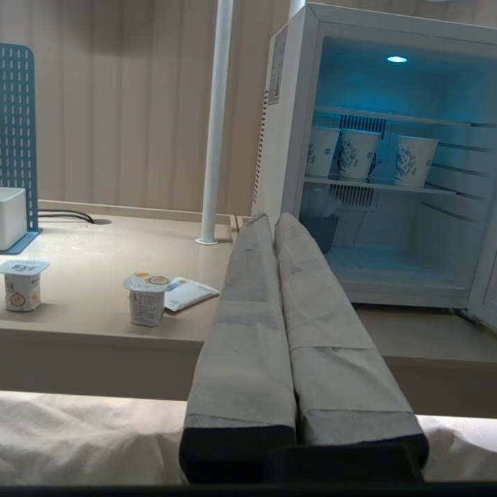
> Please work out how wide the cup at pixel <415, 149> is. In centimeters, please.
6 cm
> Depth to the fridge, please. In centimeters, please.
80 cm
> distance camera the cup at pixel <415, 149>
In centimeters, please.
80 cm
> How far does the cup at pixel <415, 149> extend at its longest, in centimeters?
9 cm
